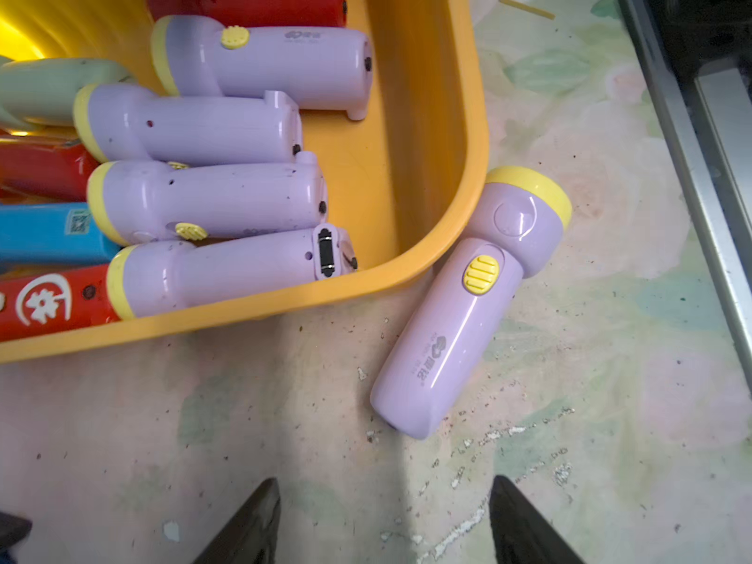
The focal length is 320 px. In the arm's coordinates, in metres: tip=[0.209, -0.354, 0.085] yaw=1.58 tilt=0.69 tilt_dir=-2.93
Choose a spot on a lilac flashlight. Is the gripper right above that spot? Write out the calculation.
Lilac flashlight: pixel (512, 236)
Where the gripper would land: (407, 434)
Offset right in the image ≈ 0.050 m
Offset up in the image ≈ 0.084 m
Image right, in the arm's axes = (cos(yaw), sin(yaw)) = (cos(1.58), sin(1.58)) = (-0.009, 1.000)
Image up, in the arm's axes = (-sin(yaw), cos(yaw)) = (-1.000, -0.009)
Move = offset right × image right + offset up × image up = 0.050 × (-0.009, 1.000) + 0.084 × (-1.000, -0.009) = (-0.084, 0.049) m
Target = tip + move = (0.209, -0.354) + (-0.084, 0.049) = (0.125, -0.305) m
Length of the move = √((-0.084)² + 0.049²) = 0.097 m
Lined up (within 0.02 m)? 0.097 ≥ 0.02, so no
